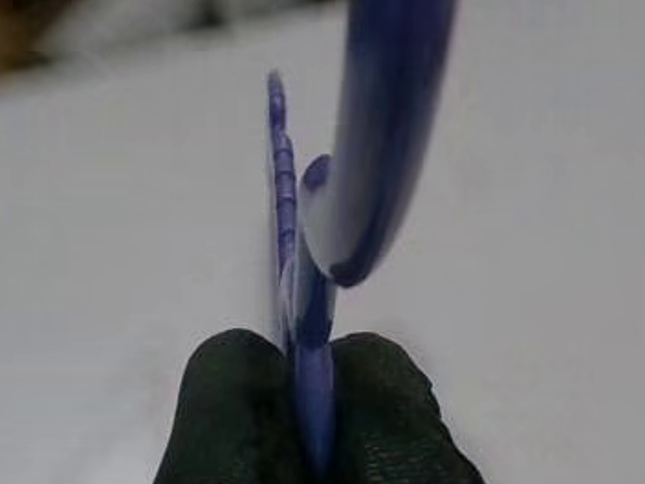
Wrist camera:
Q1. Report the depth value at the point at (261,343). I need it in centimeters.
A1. Roughly 8.6 cm.

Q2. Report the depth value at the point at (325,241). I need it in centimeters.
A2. The point at (325,241) sits about 6.3 cm away.

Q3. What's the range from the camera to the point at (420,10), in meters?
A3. About 0.064 m from the camera.

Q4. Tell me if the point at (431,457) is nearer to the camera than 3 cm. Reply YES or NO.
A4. NO

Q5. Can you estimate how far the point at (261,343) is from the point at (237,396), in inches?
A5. Approximately 0.5 in.

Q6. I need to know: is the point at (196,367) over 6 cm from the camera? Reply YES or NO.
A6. YES

